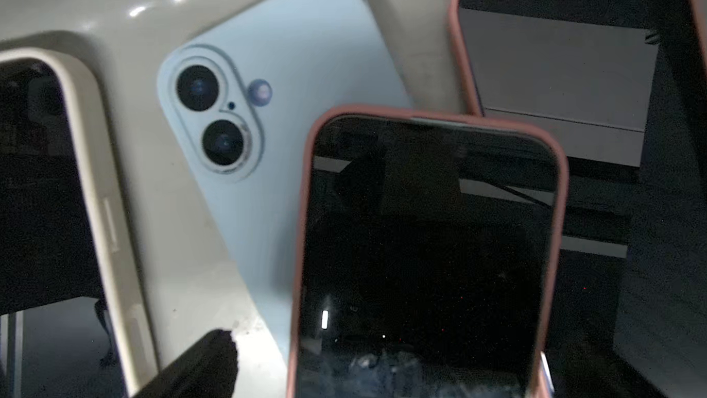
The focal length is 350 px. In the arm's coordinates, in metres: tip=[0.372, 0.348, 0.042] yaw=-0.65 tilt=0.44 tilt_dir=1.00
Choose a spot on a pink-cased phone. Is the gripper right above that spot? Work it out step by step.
Pink-cased phone: at (371, 111)
Spot straight below the gripper: (405, 339)
Offset right in the image ~ -0.010 m
Offset up in the image ~ 0.061 m
Image right, in the arm's axes = (cos(yaw), sin(yaw)) = (cos(-0.65), sin(-0.65)) = (0.796, -0.605)
Image up, in the arm's axes = (-sin(yaw), cos(yaw)) = (0.605, 0.796)
Move = offset right * image right + offset up * image up = -0.010 * (0.796, -0.605) + 0.061 * (0.605, 0.796) = (0.029, 0.055) m
Goal = tip + move = (0.372, 0.348) + (0.029, 0.055) = (0.401, 0.403) m
Length of the move = sqrt(0.029**2 + 0.055**2) = 0.062 m
Lined up (within 0.02 m)? 0.062 >= 0.02, so no
